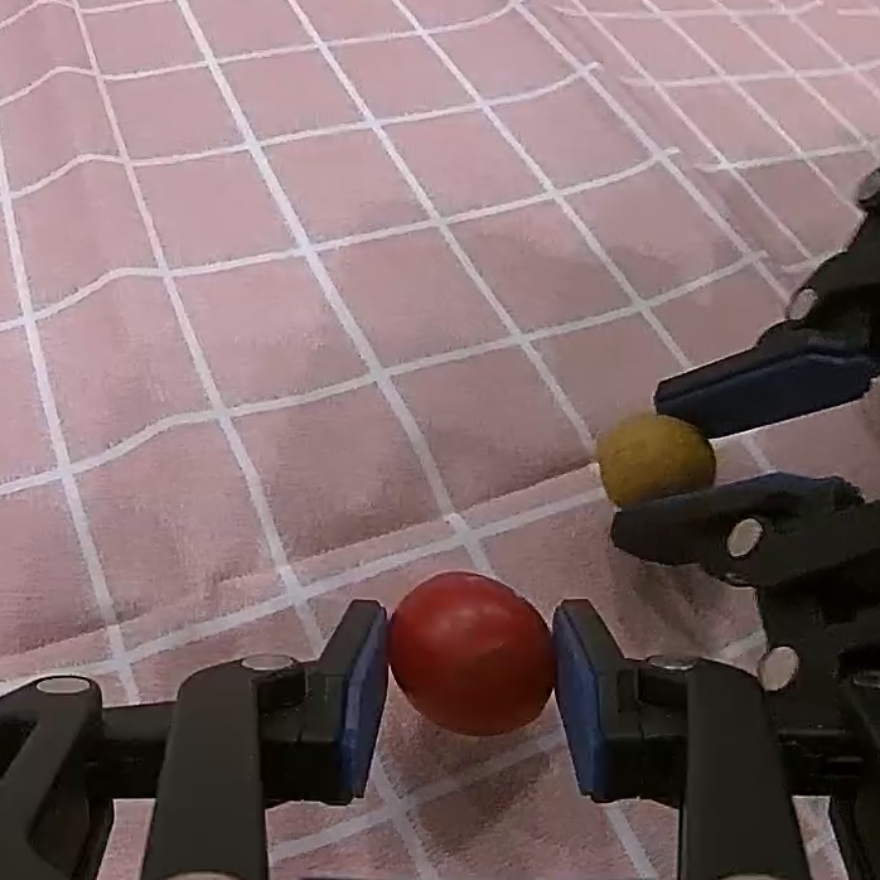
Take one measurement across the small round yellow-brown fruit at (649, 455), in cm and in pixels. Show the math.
Physical span ≈ 2.5 cm
Opposite edges: (596, 468), (709, 442)
Span in the image = √((709 − 596)² + (468 − 442)²) = 116 px
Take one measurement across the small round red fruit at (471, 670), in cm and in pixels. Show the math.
Physical span ≈ 2.9 cm
Opposite edges: (471, 571), (471, 736)
Span in the image = 736 − 571 = 165 px
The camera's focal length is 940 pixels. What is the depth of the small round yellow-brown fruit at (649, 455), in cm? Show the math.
Distance = focal length × physical span ÷ span in the image = 940 × 2.5 ÷ 116 = 20.3 cm
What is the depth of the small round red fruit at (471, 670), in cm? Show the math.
Distance = focal length × physical span ÷ span in the image = 940 × 2.9 ÷ 165 = 16.5 cm
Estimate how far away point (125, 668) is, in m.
0.17
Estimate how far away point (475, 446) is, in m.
0.22
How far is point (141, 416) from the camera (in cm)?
20.4
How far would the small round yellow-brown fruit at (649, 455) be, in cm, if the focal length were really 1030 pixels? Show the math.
Distance = focal length × physical span ÷ span in the image = 1030 × 2.5 ÷ 116 = 22.2 cm
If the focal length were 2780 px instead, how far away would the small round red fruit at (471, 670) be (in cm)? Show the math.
Distance = focal length × physical span ÷ span in the image = 2780 × 2.9 ÷ 165 = 48.9 cm
